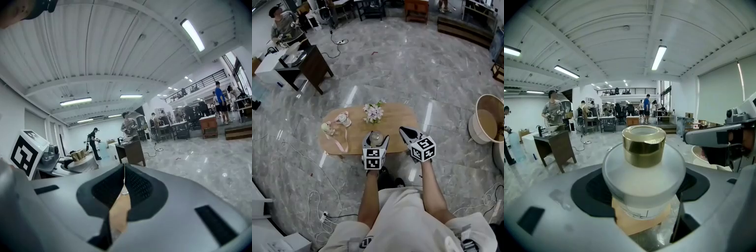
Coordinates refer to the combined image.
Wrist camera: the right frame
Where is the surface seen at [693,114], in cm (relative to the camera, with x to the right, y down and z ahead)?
(247.6, -48.5, 227.1)

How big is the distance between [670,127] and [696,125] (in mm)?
1203

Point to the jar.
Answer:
(643, 165)

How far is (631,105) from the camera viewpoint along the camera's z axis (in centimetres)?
389.2

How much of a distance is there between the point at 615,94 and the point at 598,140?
11.430 feet

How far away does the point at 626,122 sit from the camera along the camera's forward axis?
11.192 feet

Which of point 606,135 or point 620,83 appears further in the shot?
point 620,83

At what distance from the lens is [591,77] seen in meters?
3.116

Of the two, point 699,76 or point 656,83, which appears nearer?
point 699,76

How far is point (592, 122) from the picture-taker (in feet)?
11.850

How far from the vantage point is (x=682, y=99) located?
294.1 centimetres

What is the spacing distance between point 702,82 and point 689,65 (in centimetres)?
79.9

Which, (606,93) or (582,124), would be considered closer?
(582,124)

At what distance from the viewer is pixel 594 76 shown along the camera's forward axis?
3.106 meters

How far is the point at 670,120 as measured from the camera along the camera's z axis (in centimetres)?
418.4

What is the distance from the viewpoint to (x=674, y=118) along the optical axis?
12.087 ft

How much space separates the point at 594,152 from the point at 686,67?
4291 millimetres

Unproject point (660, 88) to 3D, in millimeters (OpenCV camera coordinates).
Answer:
(2094, -2720, 4688)
